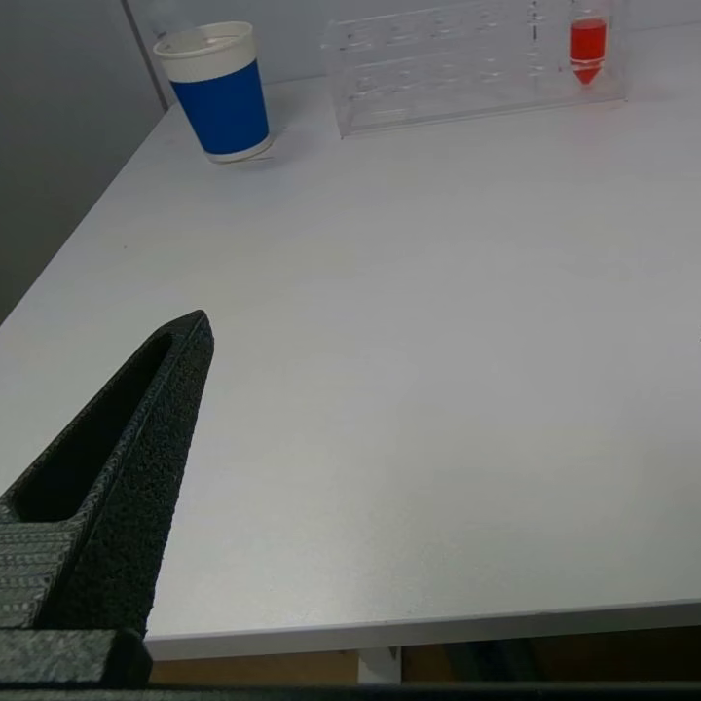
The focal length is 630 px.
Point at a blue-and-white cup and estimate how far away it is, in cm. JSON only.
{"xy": [207, 55], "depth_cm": 46.7}
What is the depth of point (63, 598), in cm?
6.8
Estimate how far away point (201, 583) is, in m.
0.238
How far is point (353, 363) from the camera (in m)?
0.318
